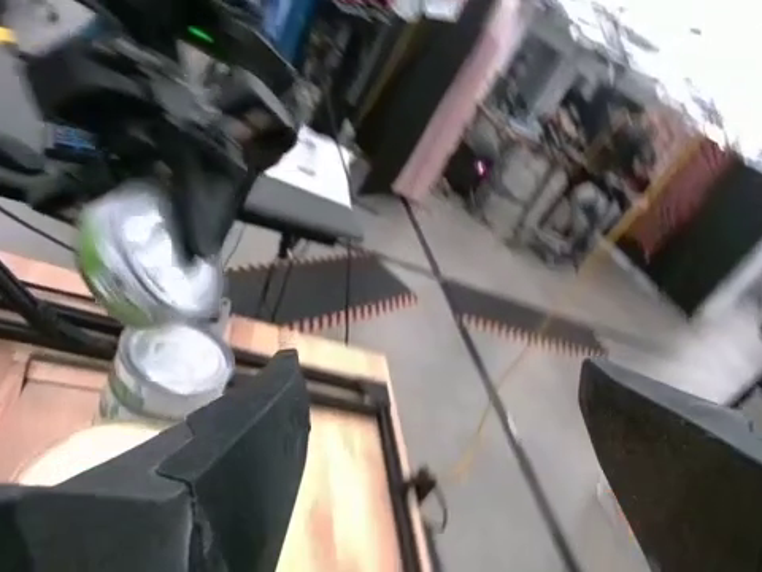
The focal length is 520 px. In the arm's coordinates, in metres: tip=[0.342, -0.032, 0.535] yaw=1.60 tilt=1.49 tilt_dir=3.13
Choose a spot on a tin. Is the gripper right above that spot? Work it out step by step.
Tin: at (146, 261)
Spot straight below the gripper: below the picture
Offset right in the picture ≈ -0.123 m
Offset up in the picture ≈ 0.186 m
Picture right, in the arm's axes = (cos(yaw), sin(yaw)) = (cos(1.60), sin(1.60)) = (-0.029, 1.000)
Picture up, in the arm's axes = (-sin(yaw), cos(yaw)) = (-1.000, -0.029)
Move = offset right · picture right + offset up · picture up = -0.123 · (-0.029, 1.000) + 0.186 · (-1.000, -0.029) = (-0.182, -0.128) m
New position = tip + move = (0.342, -0.032) + (-0.182, -0.128) = (0.160, -0.160) m
Length of the move = √((-0.182)² + (-0.128)²) = 0.223 m
Lined up (within 0.02 m)? 0.223 ≥ 0.02, so no
